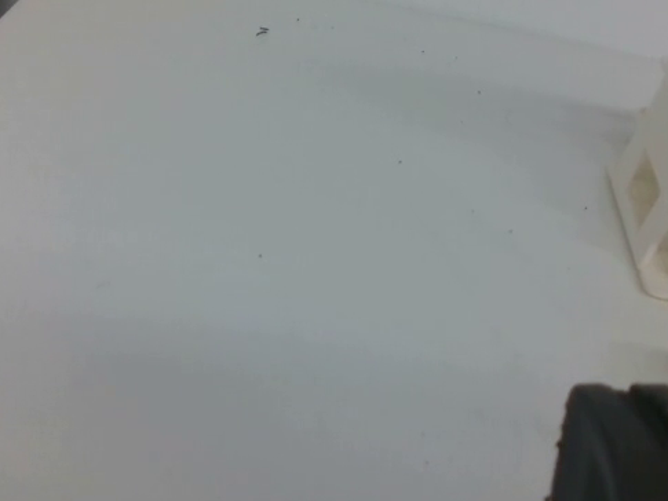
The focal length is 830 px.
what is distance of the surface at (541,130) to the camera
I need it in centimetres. 52.3 cm
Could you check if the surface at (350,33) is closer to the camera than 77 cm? yes
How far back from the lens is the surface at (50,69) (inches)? 19.2 in
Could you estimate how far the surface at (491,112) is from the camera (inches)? 20.9 in
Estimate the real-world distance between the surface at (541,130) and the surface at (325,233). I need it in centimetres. 19.1 cm
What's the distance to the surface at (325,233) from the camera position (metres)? 0.402 m
